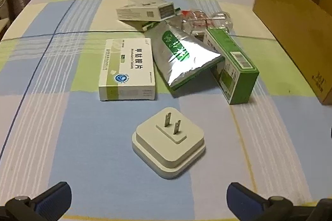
Width-wise, the white plug adapter at (168,145) comes in at 2.6 inches.
The width of the white medicine box at (127,71) is 2.9 inches.
In terms of distance to the camera, between the white medicine box at (127,71) and the white plug adapter at (168,145) the larger belongs to the white medicine box.
The silver pouch at (183,55) is at a depth of 12.4 inches.
